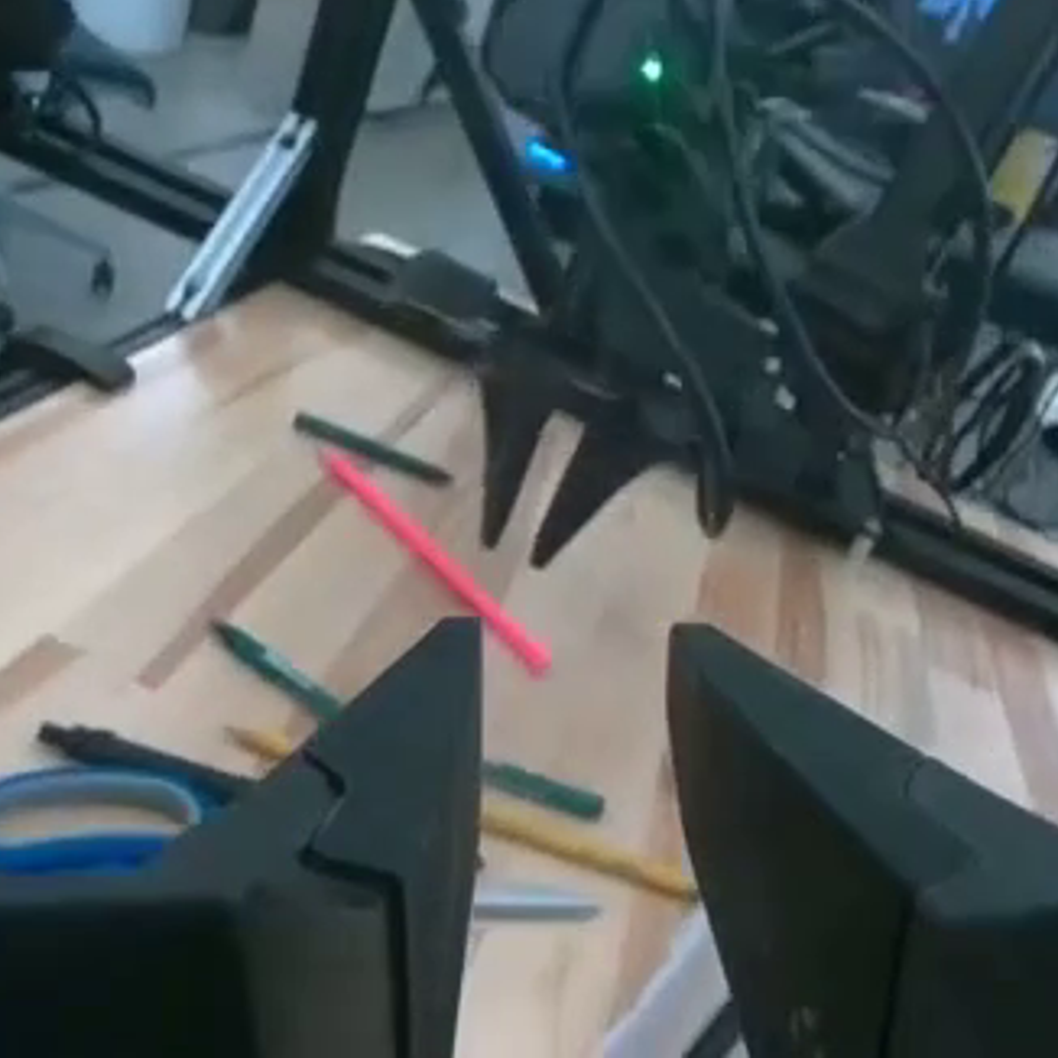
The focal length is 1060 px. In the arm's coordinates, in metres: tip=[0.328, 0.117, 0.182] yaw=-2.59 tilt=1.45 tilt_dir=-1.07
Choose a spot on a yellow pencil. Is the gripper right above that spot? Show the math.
Yellow pencil: at (514, 819)
Going straight down, the gripper lands: below the picture
Error right in the picture: about 0.082 m
Error up in the picture: about 0.183 m
Picture right, in the arm's axes = (cos(yaw), sin(yaw)) = (cos(-2.59), sin(-2.59)) = (-0.852, -0.524)
Picture up, in the arm's axes = (-sin(yaw), cos(yaw)) = (0.524, -0.852)
Move = error right * picture right + error up * picture up = 0.082 * (-0.852, -0.524) + 0.183 * (0.524, -0.852) = (0.026, -0.199) m
Target = tip + move = (0.328, 0.117) + (0.026, -0.199) = (0.354, -0.082) m
Length of the move = sqrt(0.026^2 + (-0.199)^2) = 0.201 m
Lined up (within 0.02 m)? 0.201 >= 0.02, so no
